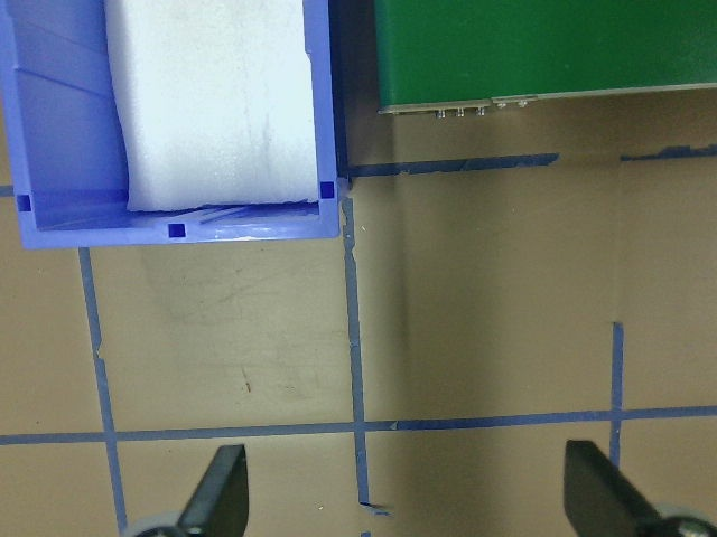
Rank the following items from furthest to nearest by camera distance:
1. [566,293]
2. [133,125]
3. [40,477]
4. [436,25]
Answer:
[40,477]
[566,293]
[133,125]
[436,25]

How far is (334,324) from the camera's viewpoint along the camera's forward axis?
0.479m

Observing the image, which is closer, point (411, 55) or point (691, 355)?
point (411, 55)

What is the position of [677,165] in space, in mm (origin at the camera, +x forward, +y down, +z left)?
(448, -91, -273)

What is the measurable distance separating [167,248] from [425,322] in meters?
0.243

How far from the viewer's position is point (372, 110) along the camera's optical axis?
444mm

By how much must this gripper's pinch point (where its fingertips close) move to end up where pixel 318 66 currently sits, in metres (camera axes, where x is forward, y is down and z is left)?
(0.145, -0.178, 0.038)

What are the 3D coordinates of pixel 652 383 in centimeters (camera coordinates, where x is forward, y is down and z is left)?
(48.3, 10.5, -27.1)

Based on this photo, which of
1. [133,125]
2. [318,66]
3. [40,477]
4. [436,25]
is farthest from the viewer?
[40,477]

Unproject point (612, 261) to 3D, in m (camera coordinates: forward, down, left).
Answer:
(0.464, -0.008, -0.224)

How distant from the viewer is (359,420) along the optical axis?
1.623 feet

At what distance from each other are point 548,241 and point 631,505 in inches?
14.73

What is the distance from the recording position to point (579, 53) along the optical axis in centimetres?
36.5

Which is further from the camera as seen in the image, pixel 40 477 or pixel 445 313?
pixel 40 477

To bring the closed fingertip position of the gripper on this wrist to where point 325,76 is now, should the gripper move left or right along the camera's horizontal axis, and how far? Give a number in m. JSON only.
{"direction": "left", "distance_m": 0.034}

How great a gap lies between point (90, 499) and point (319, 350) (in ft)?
0.918

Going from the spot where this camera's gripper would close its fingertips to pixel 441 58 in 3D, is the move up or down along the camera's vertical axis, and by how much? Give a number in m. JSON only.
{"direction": "up", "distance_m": 0.207}

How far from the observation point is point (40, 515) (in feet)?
1.706

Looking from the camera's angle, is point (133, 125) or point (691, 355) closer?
point (133, 125)

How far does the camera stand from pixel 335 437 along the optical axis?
19.63 inches

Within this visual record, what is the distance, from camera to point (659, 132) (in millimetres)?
443

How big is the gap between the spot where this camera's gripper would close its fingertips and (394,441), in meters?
0.355

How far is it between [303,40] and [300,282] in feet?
0.663

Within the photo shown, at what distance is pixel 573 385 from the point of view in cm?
48.5

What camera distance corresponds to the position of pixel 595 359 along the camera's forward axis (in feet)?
1.576

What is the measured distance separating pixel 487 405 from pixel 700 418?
0.202 metres

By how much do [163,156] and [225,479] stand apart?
0.353m
